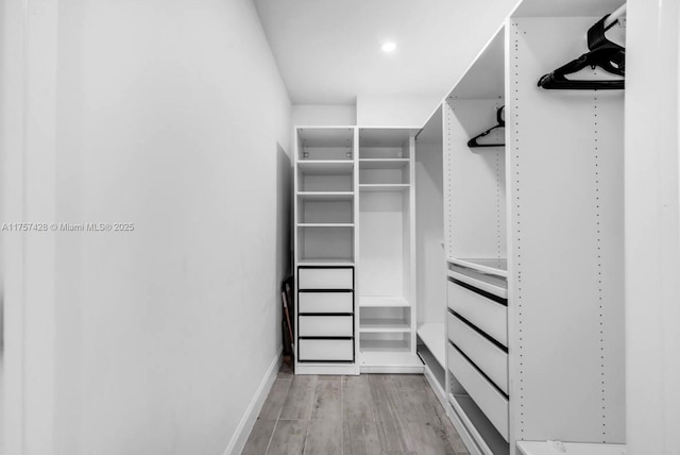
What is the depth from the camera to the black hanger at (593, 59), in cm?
135.1
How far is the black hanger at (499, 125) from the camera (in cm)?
214.6
